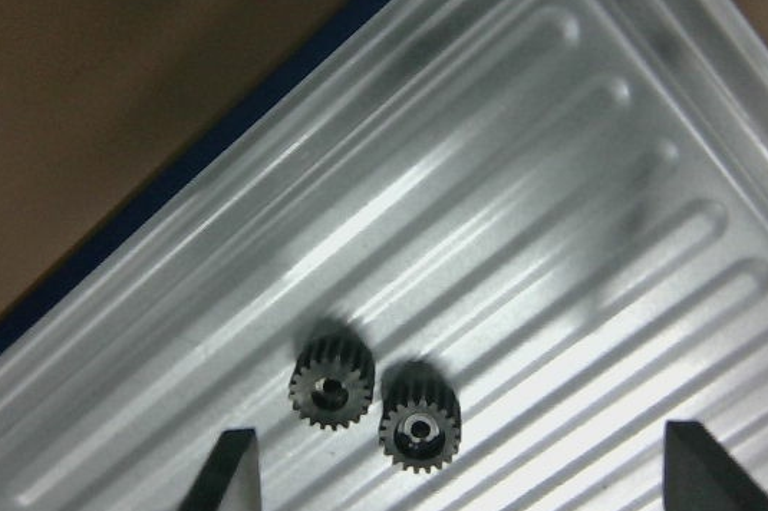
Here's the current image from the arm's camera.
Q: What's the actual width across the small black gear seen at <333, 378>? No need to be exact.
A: 2 centimetres
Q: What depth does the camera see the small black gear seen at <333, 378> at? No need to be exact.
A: 17 centimetres
